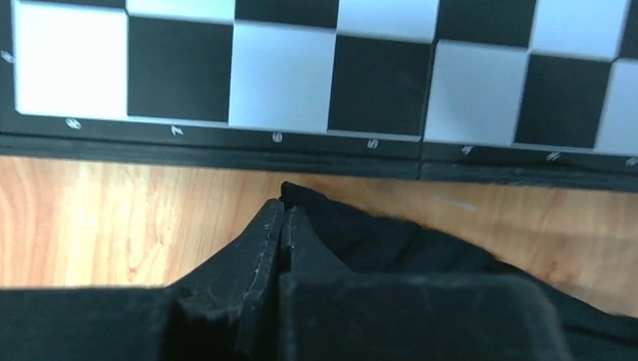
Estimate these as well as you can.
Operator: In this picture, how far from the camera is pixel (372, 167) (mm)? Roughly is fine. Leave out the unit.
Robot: 165
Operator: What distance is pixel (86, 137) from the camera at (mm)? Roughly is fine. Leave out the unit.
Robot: 148
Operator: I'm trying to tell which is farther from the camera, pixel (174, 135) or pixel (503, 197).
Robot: pixel (503, 197)
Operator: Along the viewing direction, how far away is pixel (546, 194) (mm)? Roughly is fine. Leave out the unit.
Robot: 202
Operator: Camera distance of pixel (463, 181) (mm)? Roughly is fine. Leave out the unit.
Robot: 172
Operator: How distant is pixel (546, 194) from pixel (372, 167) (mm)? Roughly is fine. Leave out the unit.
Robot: 92
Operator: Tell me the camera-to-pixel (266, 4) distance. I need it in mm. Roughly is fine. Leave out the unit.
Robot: 145
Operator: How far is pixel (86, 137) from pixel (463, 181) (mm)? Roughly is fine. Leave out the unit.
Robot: 140
